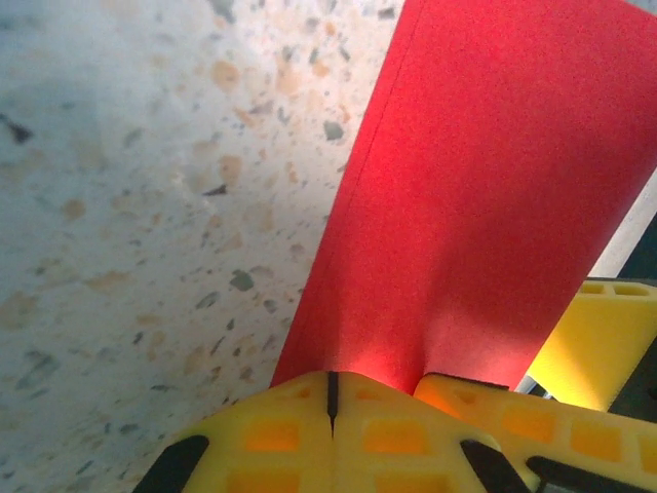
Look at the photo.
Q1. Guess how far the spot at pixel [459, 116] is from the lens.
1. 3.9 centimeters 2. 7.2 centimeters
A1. 2

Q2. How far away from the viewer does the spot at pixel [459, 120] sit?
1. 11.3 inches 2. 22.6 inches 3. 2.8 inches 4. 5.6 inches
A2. 3

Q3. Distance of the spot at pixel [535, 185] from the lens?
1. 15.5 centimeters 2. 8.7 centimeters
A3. 2

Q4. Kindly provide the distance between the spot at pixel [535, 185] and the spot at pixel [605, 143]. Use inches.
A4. 0.7 inches.

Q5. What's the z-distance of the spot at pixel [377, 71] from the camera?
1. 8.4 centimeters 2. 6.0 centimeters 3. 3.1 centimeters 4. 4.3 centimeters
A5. 2

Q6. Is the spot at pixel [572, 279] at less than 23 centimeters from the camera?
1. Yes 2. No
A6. 1

